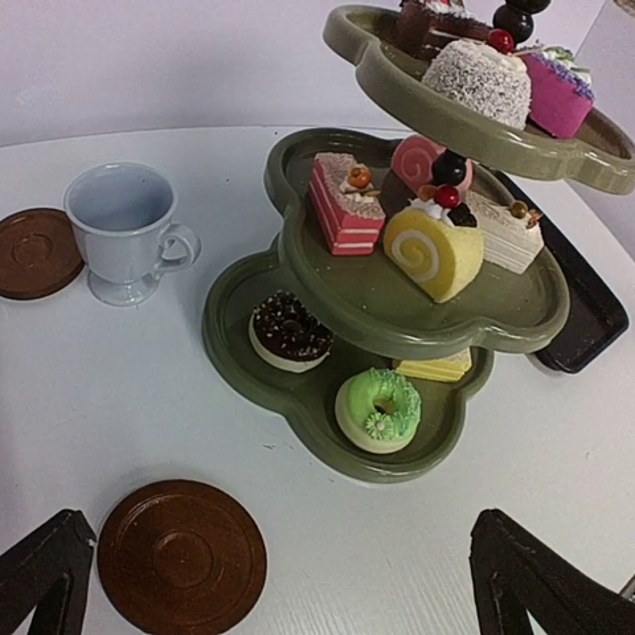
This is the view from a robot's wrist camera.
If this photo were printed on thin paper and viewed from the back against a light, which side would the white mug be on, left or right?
right
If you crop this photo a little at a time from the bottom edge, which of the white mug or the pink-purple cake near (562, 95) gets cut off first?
the white mug
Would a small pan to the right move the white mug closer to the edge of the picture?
yes
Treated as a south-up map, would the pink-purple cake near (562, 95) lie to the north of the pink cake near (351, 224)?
no
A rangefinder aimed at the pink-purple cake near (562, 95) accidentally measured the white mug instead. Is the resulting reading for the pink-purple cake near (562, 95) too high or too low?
too high
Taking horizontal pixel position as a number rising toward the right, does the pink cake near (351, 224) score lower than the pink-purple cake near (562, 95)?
yes
